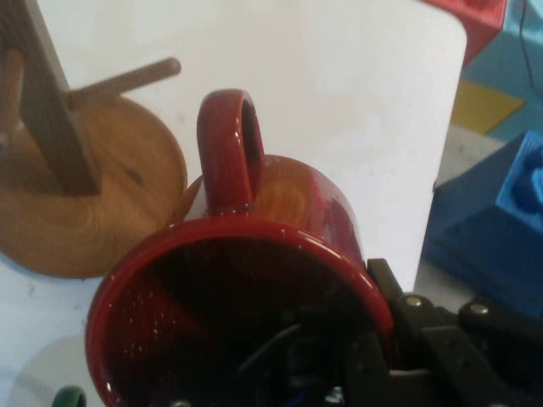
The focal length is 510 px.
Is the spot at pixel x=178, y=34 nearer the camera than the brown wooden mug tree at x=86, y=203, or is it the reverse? The brown wooden mug tree at x=86, y=203 is closest.
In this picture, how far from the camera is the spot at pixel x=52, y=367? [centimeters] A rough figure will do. Around 35 cm.
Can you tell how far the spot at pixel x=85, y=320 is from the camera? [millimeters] 368 mm.
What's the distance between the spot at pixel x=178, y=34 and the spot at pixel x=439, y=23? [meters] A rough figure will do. Just about 0.26 m.
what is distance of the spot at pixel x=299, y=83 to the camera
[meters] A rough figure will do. Close to 0.46 m.
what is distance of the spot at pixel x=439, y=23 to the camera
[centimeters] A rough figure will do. Maybe 52 cm.
